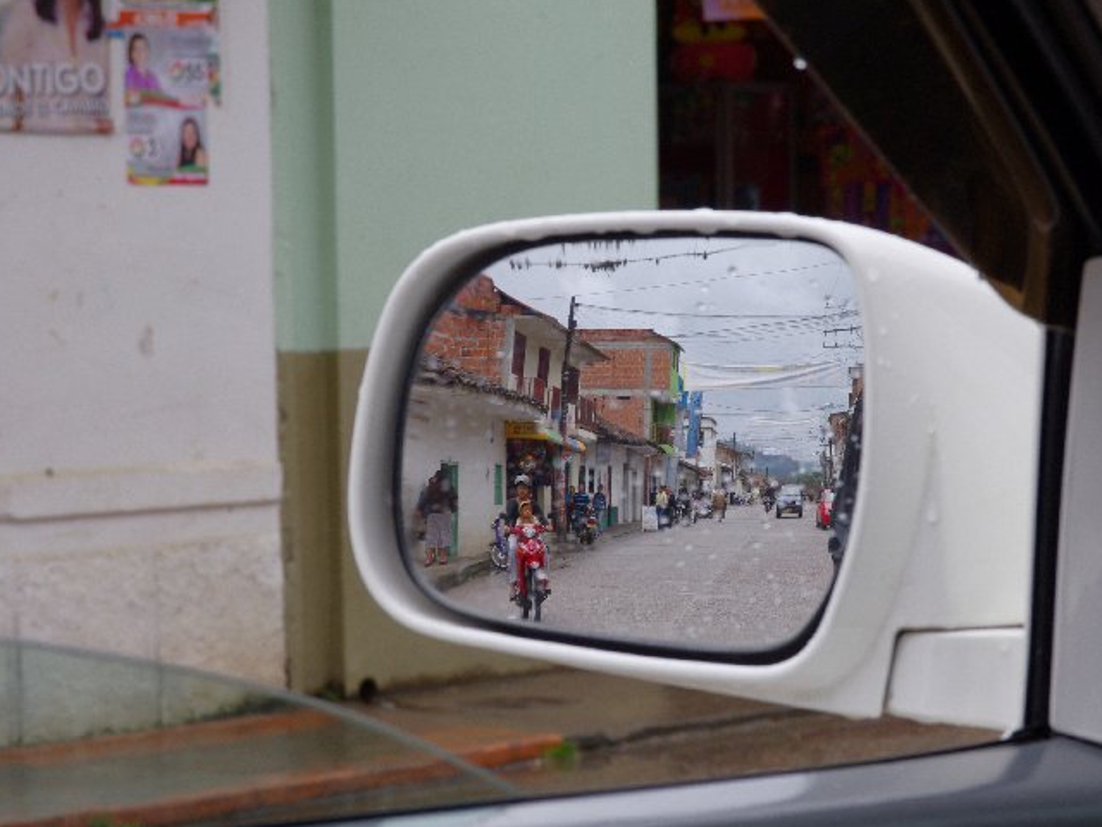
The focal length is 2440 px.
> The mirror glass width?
16.2 cm
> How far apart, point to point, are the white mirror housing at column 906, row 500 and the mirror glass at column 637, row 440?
9.5 cm
